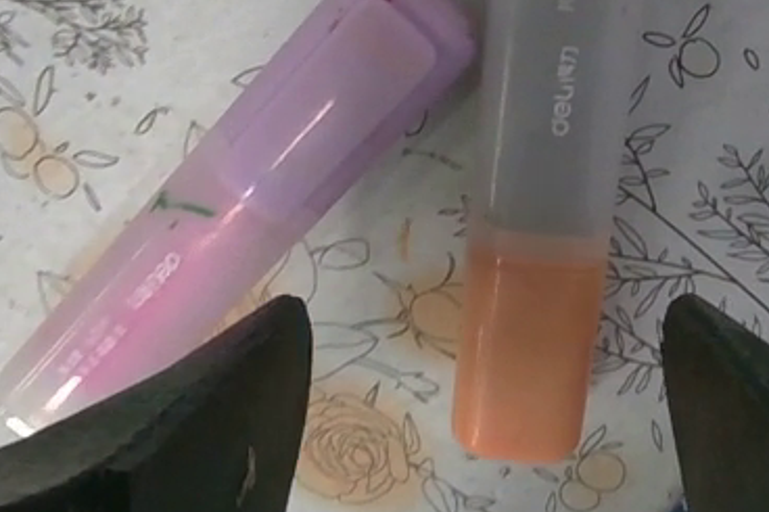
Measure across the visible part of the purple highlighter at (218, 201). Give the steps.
True span ~ 2.3 cm
Endpoints: (180, 167), (281, 258)
Apparent span = sqrt((281 - 180)**2 + (258 - 167)**2) = 136 px
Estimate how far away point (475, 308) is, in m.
0.153
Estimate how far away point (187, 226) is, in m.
0.151
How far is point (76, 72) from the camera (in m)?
0.158
